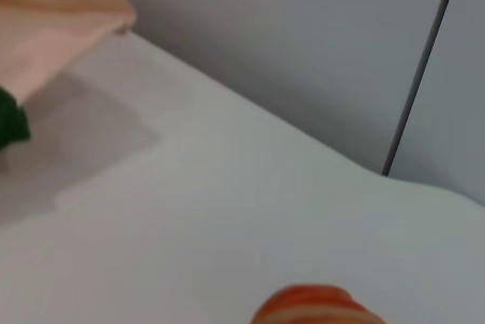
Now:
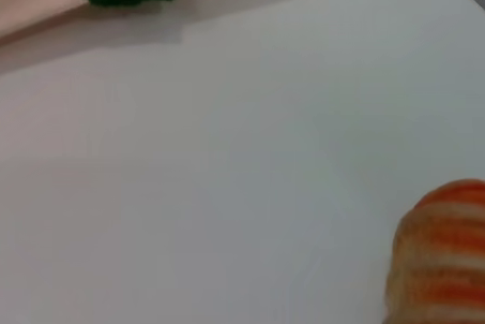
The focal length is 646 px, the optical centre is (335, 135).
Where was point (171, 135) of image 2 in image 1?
[42, 309]
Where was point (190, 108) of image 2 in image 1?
[55, 282]
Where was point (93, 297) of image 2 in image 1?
out of view
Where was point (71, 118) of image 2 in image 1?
out of view
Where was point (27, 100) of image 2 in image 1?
out of view
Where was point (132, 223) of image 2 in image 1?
out of view
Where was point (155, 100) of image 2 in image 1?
[22, 283]
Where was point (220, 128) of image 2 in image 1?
[86, 292]
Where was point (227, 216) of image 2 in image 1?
out of view
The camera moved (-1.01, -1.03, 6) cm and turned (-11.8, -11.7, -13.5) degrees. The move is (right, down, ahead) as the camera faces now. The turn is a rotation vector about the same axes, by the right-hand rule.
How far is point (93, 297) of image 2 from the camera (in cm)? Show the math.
Same point in image 1: out of view, so can't triangulate
Estimated depth: about 20.3 cm
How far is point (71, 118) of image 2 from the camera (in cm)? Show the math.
Same point in image 1: out of view, so can't triangulate
Estimated depth: about 23.9 cm
